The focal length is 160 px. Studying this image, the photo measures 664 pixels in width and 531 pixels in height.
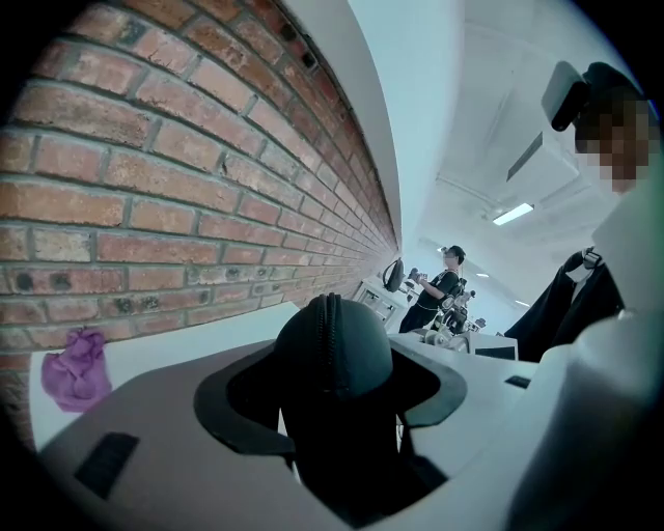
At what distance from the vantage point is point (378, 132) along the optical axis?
0.362 metres

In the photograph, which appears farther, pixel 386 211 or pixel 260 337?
pixel 386 211

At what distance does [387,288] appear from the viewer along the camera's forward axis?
1956 mm

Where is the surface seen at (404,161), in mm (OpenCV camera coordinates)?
(288, -399, 517)

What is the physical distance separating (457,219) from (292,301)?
428.0 centimetres

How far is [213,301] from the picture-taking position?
1.111 ft

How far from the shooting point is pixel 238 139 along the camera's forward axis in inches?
8.36

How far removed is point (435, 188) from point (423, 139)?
3.013 metres

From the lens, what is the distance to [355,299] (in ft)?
6.131

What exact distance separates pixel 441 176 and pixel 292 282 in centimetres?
314.5

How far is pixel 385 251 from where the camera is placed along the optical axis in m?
2.177

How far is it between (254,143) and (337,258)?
2.260ft

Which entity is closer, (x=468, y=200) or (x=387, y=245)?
(x=387, y=245)

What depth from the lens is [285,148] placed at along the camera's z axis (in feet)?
0.980

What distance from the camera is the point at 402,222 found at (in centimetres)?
122.9

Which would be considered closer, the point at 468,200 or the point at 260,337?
the point at 260,337

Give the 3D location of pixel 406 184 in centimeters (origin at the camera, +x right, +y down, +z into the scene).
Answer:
(38.7, -40.5, 70.7)
